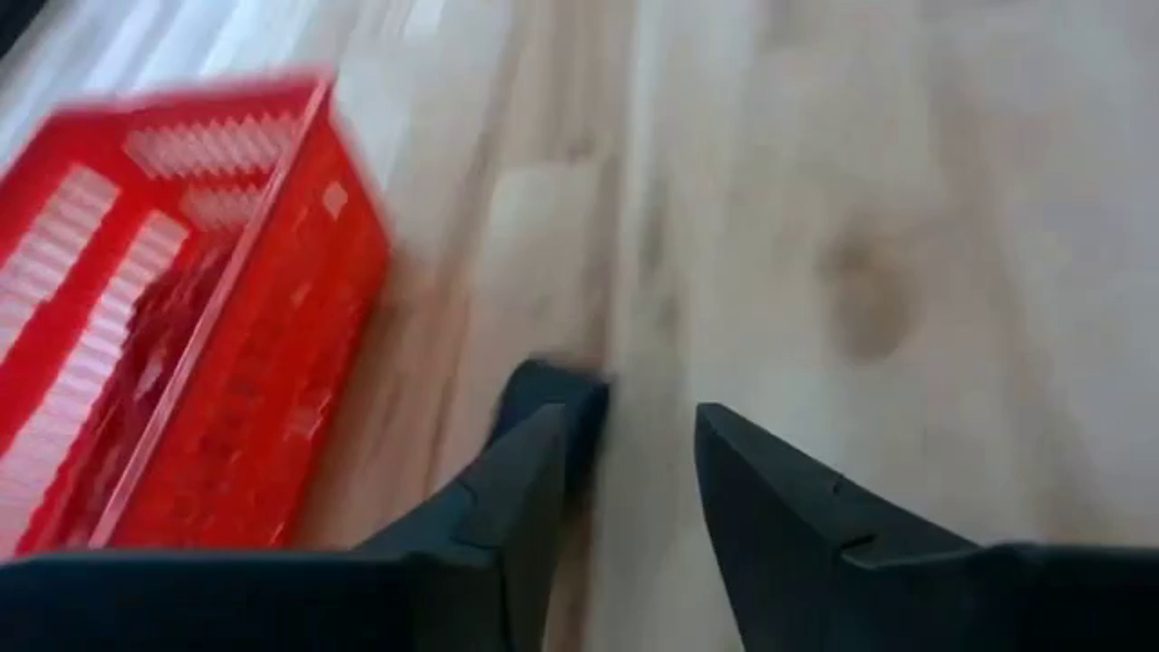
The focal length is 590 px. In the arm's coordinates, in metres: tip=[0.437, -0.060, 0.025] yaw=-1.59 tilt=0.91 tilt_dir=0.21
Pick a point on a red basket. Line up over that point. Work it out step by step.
Red basket: at (172, 308)
Spot straight below the gripper: (667, 482)
Gap right in the image ≈ -0.166 m
Gap up in the image ≈ 0.070 m
Image right, in the arm's axes = (cos(yaw), sin(yaw)) = (cos(-1.59), sin(-1.59)) = (-0.019, -1.000)
Image up, in the arm's axes = (-sin(yaw), cos(yaw)) = (1.000, -0.019)
Move = gap right × image right + gap up × image up = -0.166 × (-0.019, -1.000) + 0.070 × (1.000, -0.019) = (0.073, 0.165) m
New position = tip + move = (0.437, -0.060) + (0.073, 0.165) = (0.510, 0.105) m
Length of the move = √(0.073² + 0.165²) = 0.180 m
Lined up to begin with (within 0.02 m)? 0.180 ≥ 0.02, so no
